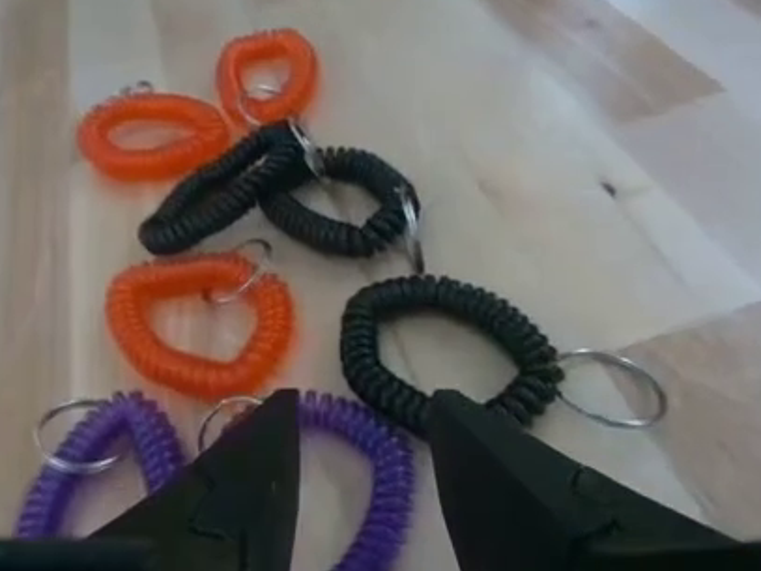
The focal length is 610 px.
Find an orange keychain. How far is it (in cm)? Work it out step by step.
Location: (171, 160)
Edges: (90, 161), (210, 104)
Size in pixels = √((210 − 90)² + (161 − 104)²) = 133 px
Actual size ≈ 5.0 cm
Distance from the camera = focal length × actual size / size in pixels = 610 × 5.0 / 133 = 22.9 cm
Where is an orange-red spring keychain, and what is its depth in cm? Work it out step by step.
Location: (217, 272)
Edges: (119, 344), (293, 307)
Size in pixels = √((293 − 119)² + (344 − 307)²) = 178 px
Actual size ≈ 5.0 cm
Distance from the camera = focal length × actual size / size in pixels = 610 × 5.0 / 178 = 17.1 cm
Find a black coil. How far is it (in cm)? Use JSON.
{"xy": [404, 296], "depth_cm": 16.3}
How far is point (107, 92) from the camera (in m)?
0.270
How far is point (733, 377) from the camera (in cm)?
14.1
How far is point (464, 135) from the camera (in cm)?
21.0
